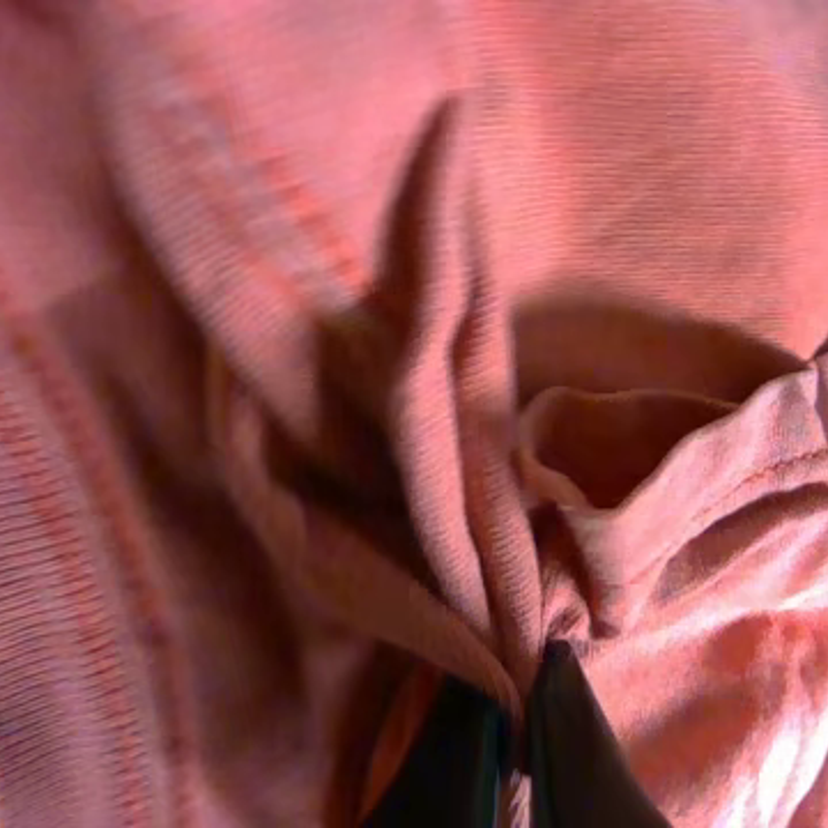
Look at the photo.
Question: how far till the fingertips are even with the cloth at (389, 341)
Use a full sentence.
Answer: Moving straight along its axis, the tool tip reaches the level of the cloth at (389, 341) after 11 mm.

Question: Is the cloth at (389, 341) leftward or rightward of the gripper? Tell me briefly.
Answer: Measured against the claw, the cloth at (389, 341) lies left.

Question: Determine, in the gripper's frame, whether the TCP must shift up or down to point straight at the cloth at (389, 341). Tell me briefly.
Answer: It's up in the gripper's frame.

